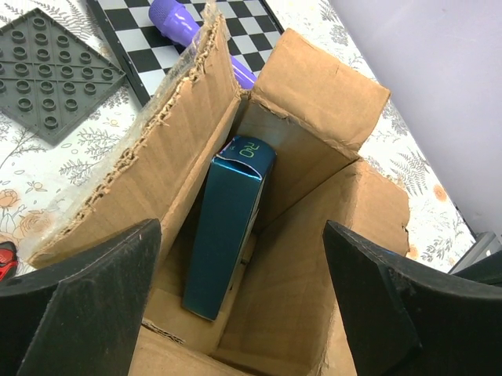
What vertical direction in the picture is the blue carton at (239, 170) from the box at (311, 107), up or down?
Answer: down
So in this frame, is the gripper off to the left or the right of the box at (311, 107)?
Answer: left
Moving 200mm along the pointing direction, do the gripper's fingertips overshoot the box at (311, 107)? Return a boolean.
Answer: true
